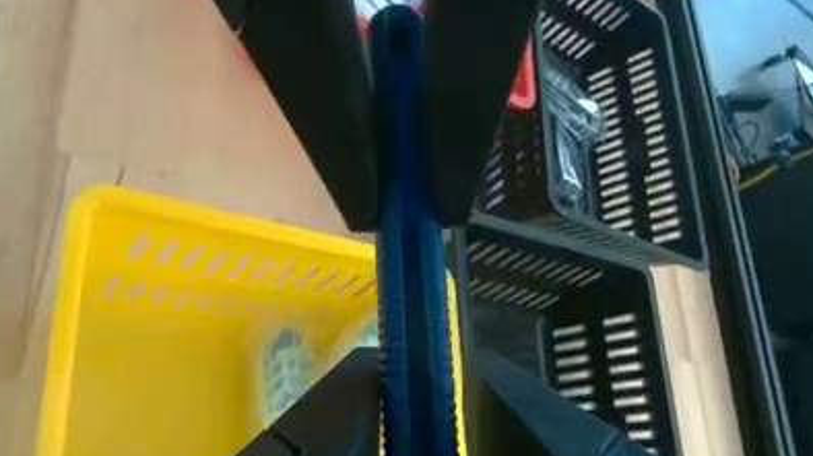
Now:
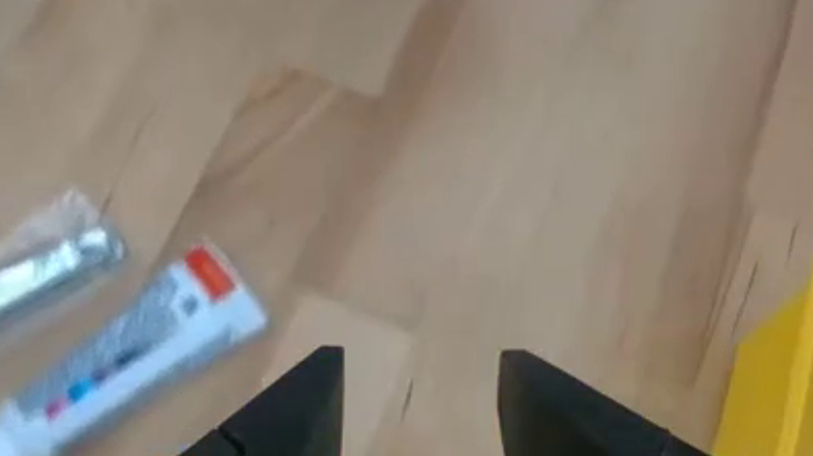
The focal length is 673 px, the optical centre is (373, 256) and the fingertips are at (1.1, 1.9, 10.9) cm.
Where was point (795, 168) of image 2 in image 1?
[110, 99]
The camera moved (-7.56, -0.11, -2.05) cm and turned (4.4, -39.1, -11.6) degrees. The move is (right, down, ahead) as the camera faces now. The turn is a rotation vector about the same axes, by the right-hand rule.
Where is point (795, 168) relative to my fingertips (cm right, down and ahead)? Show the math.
In image 1: (110, 99)
Lens distortion: small
With the camera's turn undone = (110, 99) rotated by (-4.4, 39.1, 11.6) degrees = (617, 155)
Parallax in x = 617 - 795 = -178 px
Pixels from centre = 617 - 373 = 244 px
Depth = (focal length * move right - pixels from centre * move ahead) / parallax = (673 * (-7.56) - 244 * (-2.05)) / (-178) = (-5087.88 - (-500.2)) / (-178) = -4587.68 / (-178) = 25.8 cm
Right of the camera ≈ 16.4 cm
Down from the camera ≈ -3.4 cm
Offset = (right, down, depth) - fingertips = (16.4, -3.4, 25.8) - (1.1, 1.9, 10.9) = (15.3, -5.3, 14.9) cm
If I closed now, would that point be between the fingertips? no
